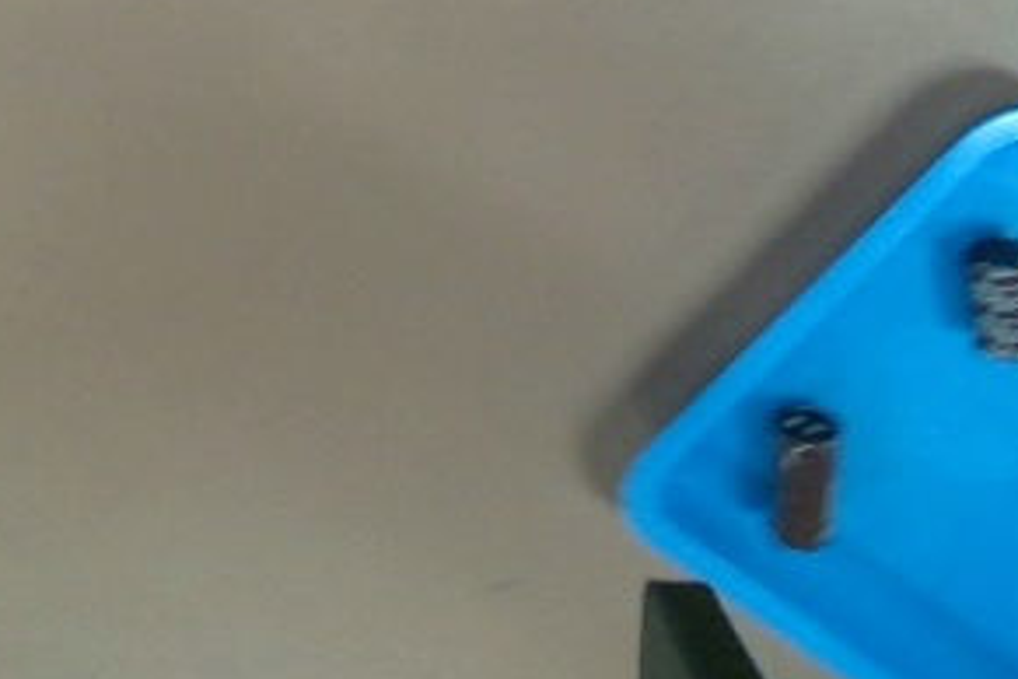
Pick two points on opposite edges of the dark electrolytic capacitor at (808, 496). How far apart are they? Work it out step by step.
Actual size ≈ 6.6 cm
Endpoints: (808, 407), (808, 547)
Size in pixels = 547 - 407 = 140 px
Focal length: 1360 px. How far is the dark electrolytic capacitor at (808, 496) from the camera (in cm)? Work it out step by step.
Depth = focal length · actual size / size in pixels = 1360 · 6.6 / 140 = 64.1 cm
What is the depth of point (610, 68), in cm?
57.1
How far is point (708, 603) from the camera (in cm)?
14.1
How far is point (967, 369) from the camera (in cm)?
61.2
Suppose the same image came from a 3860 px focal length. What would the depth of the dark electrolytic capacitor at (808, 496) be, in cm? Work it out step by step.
Depth = focal length · actual size / size in pixels = 3860 · 6.6 / 140 = 182.0 cm
